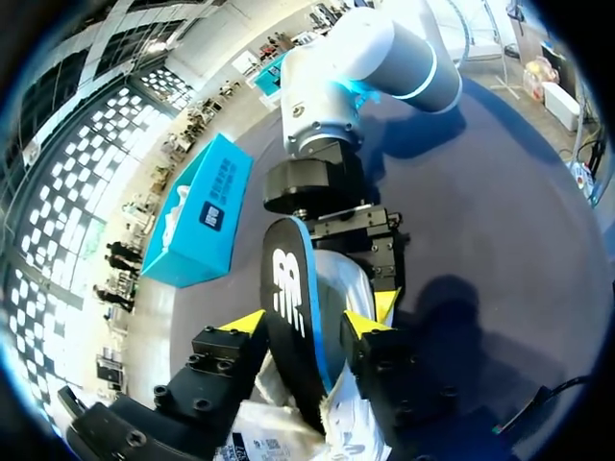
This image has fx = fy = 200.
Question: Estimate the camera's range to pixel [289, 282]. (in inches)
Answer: approximately 4.5 inches

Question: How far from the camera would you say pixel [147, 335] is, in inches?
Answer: approximately 118.6 inches

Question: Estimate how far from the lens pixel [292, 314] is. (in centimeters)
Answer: approximately 10.9 centimeters

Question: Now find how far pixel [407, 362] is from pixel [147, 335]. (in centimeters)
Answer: approximately 505.1 centimeters

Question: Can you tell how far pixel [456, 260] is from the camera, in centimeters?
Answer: approximately 17.2 centimeters

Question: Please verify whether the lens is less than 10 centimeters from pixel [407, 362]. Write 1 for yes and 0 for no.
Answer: 1

